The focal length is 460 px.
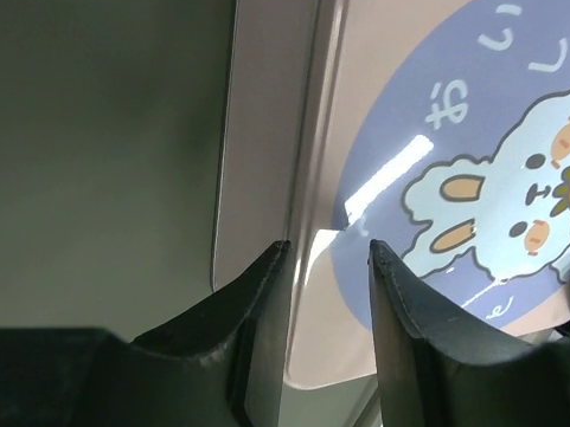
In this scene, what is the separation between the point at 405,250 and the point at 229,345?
0.10 m

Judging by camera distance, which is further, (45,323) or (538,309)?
(538,309)

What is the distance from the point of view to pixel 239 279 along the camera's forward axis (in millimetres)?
111

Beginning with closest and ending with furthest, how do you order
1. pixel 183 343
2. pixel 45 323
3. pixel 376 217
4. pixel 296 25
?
pixel 183 343 → pixel 296 25 → pixel 376 217 → pixel 45 323

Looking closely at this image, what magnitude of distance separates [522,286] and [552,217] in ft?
0.13

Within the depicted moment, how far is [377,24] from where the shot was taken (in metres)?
0.11

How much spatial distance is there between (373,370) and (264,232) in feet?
0.28

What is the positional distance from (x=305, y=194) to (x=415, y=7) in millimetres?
59

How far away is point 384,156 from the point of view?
136 mm

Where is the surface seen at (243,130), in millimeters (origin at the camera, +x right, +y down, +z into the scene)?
(-14, -30, 166)

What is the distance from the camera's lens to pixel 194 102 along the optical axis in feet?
0.57

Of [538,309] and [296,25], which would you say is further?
[538,309]

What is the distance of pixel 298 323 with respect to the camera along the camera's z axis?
0.522ft

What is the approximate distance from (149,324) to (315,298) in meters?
0.09

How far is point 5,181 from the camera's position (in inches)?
5.75

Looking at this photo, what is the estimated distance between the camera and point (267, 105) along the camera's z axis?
0.15 m

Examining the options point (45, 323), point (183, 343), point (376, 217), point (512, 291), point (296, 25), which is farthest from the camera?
point (512, 291)

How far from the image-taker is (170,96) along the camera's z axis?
0.17 meters

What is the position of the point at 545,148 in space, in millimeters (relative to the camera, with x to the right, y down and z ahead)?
(99, -25, 165)

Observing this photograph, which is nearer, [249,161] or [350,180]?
[350,180]

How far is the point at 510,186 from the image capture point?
16.8 cm

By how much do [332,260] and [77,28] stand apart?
10.5 cm

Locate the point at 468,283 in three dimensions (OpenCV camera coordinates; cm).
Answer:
(7.7, 2.9, 18.9)
